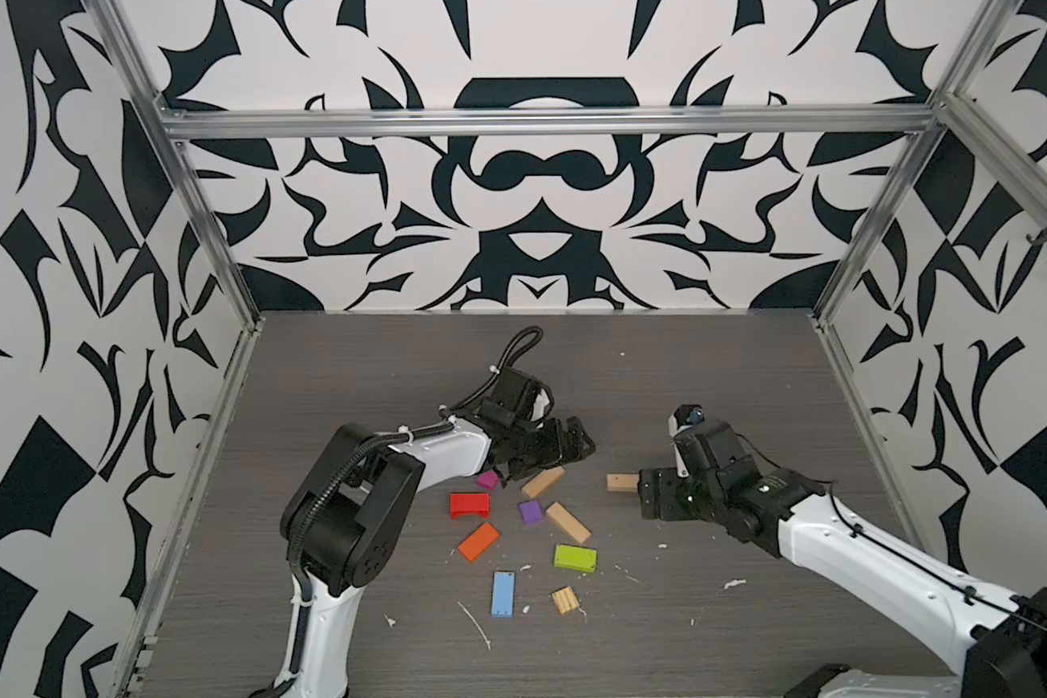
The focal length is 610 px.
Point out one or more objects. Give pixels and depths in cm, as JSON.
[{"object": "orange rectangular block", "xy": [485, 535], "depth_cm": 92.2}, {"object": "small natural wood block", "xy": [566, 599], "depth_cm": 86.0}, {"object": "lime green block", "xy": [569, 557], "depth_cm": 90.0}]
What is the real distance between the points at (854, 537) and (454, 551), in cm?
55.3
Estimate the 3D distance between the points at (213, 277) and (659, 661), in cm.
101.8
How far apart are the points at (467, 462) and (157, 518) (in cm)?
58.8
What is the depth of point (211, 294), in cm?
116.1
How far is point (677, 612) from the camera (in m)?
0.861
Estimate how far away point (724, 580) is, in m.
0.885
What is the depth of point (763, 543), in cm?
61.0
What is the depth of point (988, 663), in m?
0.413
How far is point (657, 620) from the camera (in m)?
0.856
